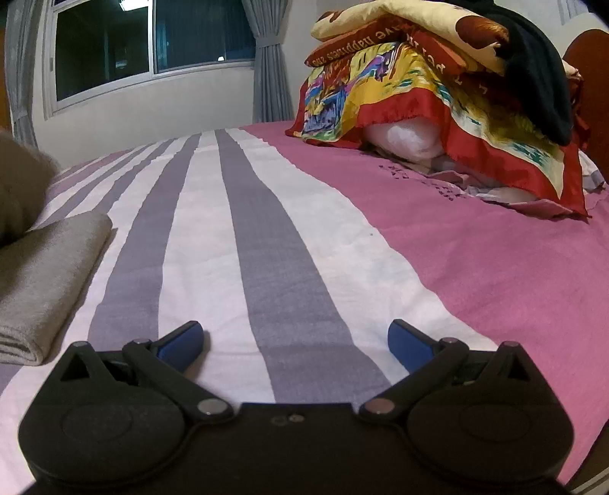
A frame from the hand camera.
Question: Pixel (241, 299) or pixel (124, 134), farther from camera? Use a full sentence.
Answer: Out of pixel (241, 299) and pixel (124, 134), the one further from the camera is pixel (124, 134).

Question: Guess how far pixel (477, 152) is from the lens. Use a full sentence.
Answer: In this image, the depth of pixel (477, 152) is roughly 34.4 centimetres.

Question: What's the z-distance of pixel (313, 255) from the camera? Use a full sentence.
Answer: From the viewpoint of this photo, pixel (313, 255) is 18.2 centimetres away.

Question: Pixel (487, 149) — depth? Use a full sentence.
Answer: From the viewpoint of this photo, pixel (487, 149) is 33.2 centimetres away.

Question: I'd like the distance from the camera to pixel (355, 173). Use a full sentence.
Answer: Pixel (355, 173) appears at a camera distance of 35.9 centimetres.

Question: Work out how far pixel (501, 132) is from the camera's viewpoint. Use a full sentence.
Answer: Pixel (501, 132) has a depth from the camera of 33.5 centimetres.

